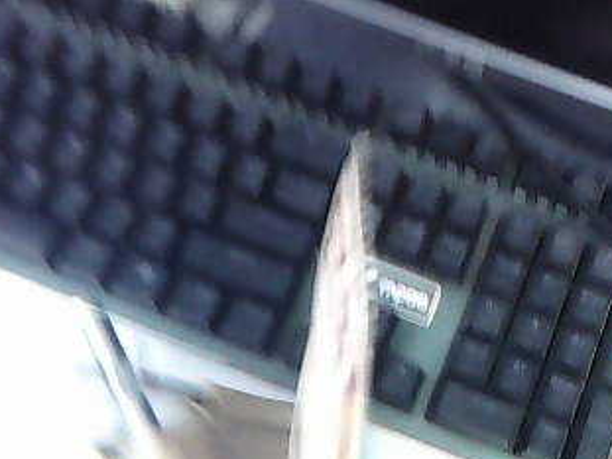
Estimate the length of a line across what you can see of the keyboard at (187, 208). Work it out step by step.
Actual span ~ 12.6 cm
Edges: (145, 324), (246, 52)
Span in the image = sqrt((246 - 145)**2 + (324 - 52)**2) = 290 px
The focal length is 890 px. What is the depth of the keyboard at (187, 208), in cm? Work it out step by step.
Distance from the camera = focal length * actual span / span in the image = 890 * 12.6 / 290 = 38.7 cm
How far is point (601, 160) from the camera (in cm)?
41.1
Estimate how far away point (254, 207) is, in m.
0.378
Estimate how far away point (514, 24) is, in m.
0.283
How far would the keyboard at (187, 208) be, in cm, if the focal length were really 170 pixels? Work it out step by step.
Distance from the camera = focal length * actual span / span in the image = 170 * 12.6 / 290 = 7.4 cm
